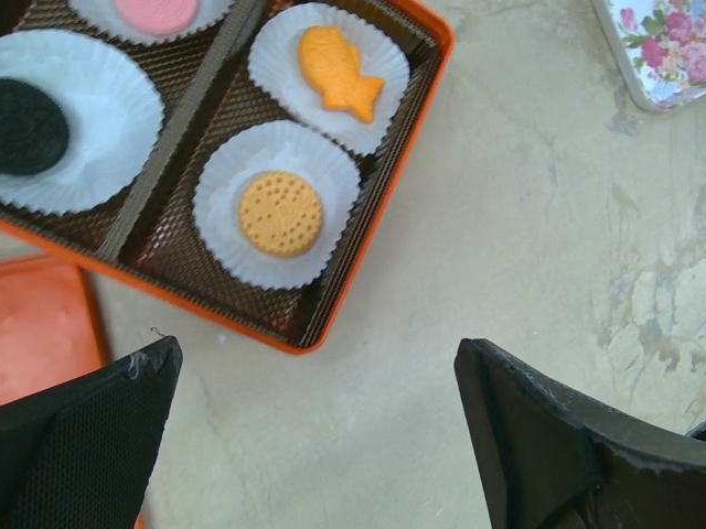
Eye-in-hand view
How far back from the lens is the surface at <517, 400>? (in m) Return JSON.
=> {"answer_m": 0.112}
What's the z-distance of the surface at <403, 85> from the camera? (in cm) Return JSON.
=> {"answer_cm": 28.3}
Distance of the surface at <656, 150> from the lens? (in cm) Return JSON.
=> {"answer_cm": 37.9}
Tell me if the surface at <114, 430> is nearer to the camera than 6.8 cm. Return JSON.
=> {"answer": false}
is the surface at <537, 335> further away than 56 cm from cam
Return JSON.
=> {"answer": false}
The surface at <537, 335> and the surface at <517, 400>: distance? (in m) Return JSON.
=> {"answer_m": 0.239}
